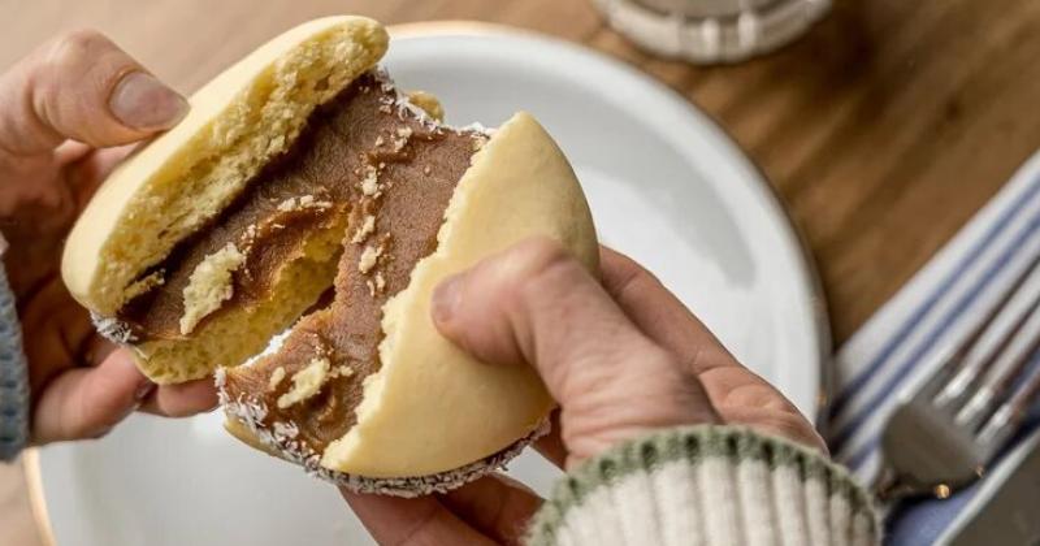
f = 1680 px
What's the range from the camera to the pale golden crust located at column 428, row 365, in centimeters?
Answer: About 31.2 cm from the camera.
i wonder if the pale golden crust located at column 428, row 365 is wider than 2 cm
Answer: yep
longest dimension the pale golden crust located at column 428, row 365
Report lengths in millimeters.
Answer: Best guess, 70 mm.
